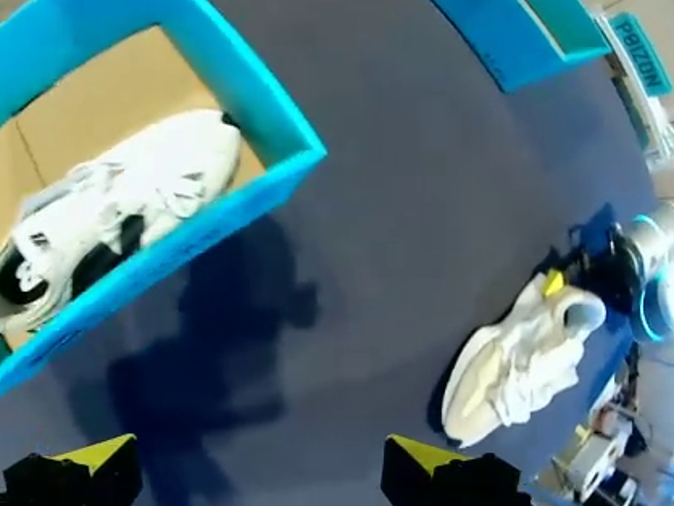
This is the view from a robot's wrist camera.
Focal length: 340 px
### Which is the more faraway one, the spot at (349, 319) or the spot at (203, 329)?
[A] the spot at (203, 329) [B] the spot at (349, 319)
[B]

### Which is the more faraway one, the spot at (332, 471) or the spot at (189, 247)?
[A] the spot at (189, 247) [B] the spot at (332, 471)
[B]

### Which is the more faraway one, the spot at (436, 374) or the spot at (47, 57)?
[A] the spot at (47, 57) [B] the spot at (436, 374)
[B]

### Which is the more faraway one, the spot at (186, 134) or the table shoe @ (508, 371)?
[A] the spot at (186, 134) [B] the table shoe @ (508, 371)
[B]

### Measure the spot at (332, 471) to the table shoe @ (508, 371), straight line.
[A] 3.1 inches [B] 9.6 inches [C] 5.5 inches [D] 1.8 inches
[B]

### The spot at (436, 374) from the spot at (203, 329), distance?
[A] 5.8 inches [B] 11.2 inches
[B]

